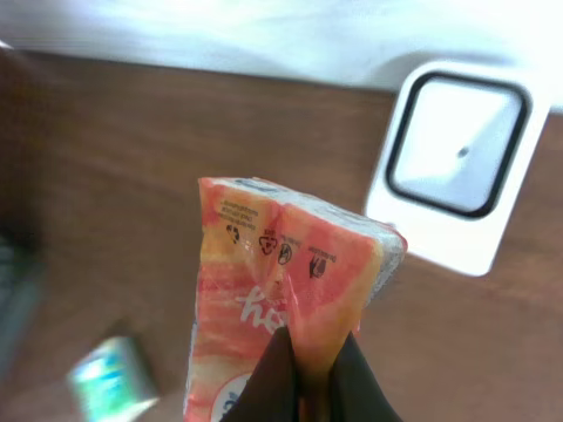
Need the closer of the spot at pixel (x=1, y=286) and the spot at pixel (x=175, y=341) to the camera. Reply in plain English. The spot at pixel (x=175, y=341), I think.
Need the closer of the spot at pixel (x=504, y=101) and the spot at pixel (x=127, y=205) to the camera. Reply in plain English. The spot at pixel (x=504, y=101), I think.
Need the closer of the spot at pixel (x=65, y=148) and the spot at pixel (x=293, y=395) to the camera. Reply in plain English. The spot at pixel (x=293, y=395), I think.
Tell me the distance between the spot at pixel (x=127, y=205) and the spot at pixel (x=293, y=395). Reply in plain English. Around 433 mm, point to point.
is the camera less than 120 mm away from the spot at pixel (x=462, y=372)
Yes or no? No
What's the straight distance from the spot at pixel (x=175, y=341) over to the spot at pixel (x=504, y=101)? Reply in plain English. It's about 341 mm.
how far the spot at pixel (x=65, y=148) from the spot at pixel (x=462, y=372)
Reply in plain English. The distance is about 556 mm.
